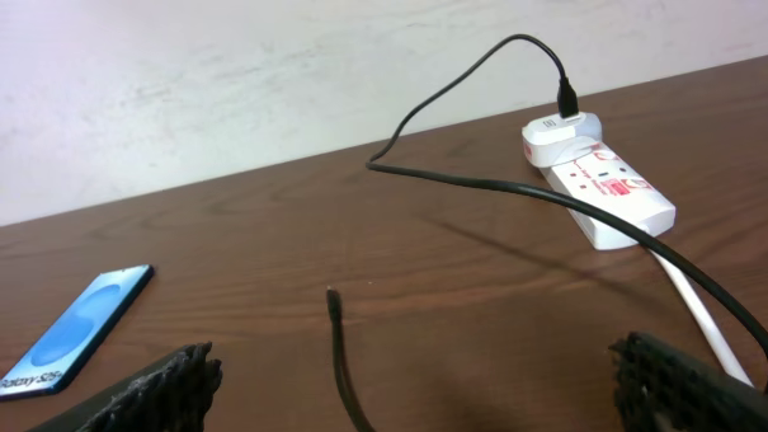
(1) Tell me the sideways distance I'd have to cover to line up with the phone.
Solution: Left: 312 mm
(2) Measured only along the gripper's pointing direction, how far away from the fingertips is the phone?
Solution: 198 mm
